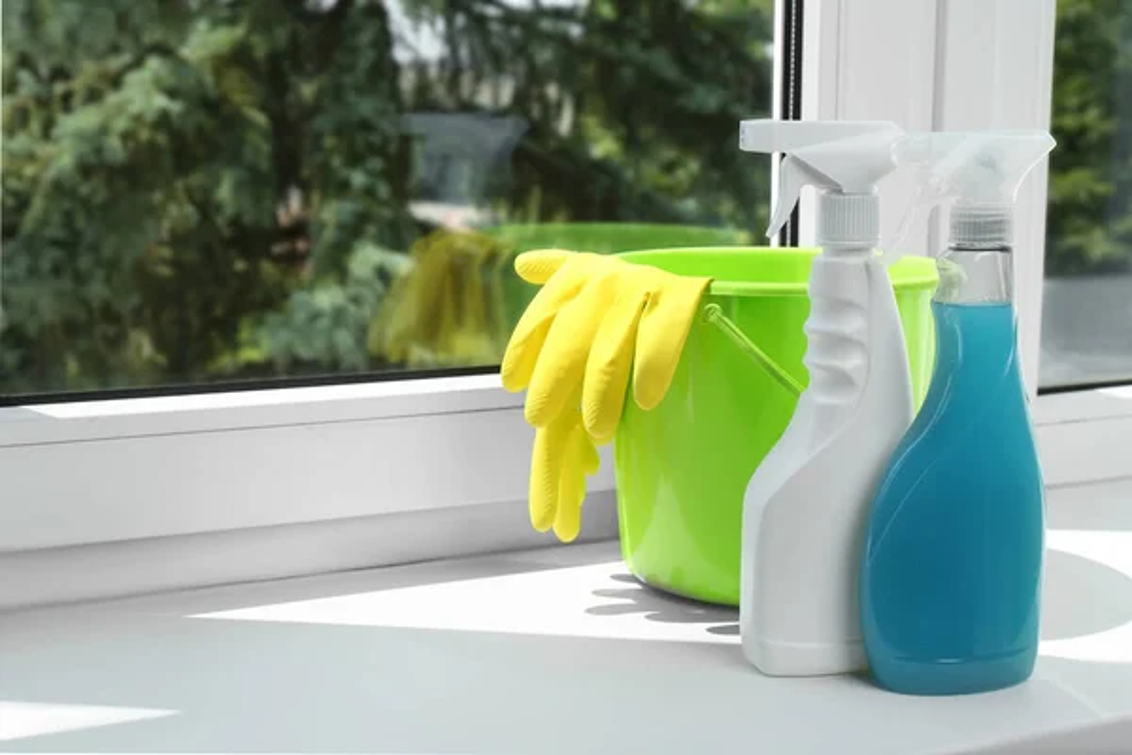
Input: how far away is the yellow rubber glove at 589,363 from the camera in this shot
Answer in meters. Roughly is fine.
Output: 1.11 m
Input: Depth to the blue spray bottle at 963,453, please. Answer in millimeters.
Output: 1002 mm
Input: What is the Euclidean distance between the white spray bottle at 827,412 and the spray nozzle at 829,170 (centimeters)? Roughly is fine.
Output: 12 cm
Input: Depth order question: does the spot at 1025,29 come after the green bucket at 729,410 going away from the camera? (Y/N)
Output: Y
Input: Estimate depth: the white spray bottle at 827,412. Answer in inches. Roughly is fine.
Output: 40 in
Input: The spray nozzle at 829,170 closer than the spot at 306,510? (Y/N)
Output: Y
